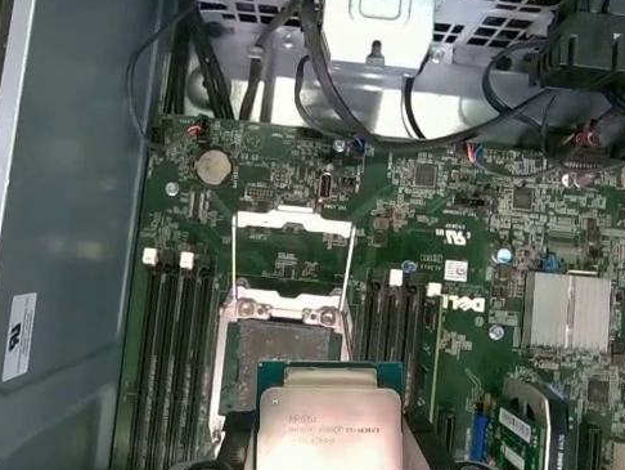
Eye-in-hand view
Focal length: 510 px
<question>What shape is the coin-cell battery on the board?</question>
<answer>It is a flat, round disc.</answer>
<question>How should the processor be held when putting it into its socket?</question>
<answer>By its edges, without touching the contacts</answer>
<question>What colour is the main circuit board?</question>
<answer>Green</answer>
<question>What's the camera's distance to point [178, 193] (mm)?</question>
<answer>Around 296 millimeters</answer>
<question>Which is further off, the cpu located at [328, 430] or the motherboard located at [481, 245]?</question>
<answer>The motherboard</answer>
